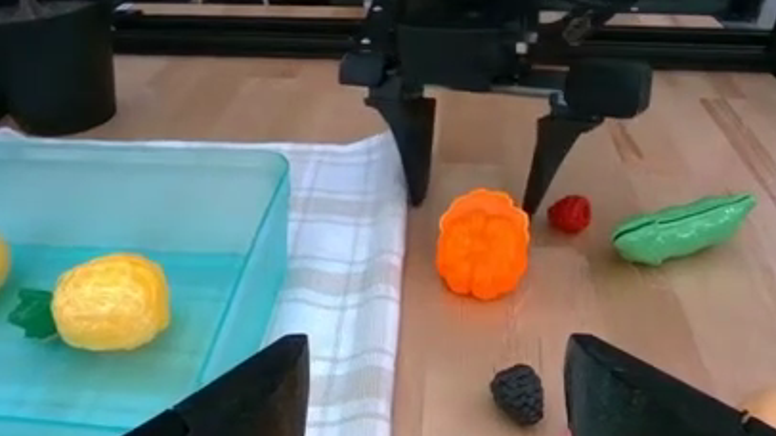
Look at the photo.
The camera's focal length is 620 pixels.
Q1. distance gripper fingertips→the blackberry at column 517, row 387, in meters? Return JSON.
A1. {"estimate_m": 0.177}

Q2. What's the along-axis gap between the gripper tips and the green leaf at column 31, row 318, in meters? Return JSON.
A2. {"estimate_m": 0.177}

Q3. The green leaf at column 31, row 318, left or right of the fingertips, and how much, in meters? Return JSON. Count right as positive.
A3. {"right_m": -0.184}

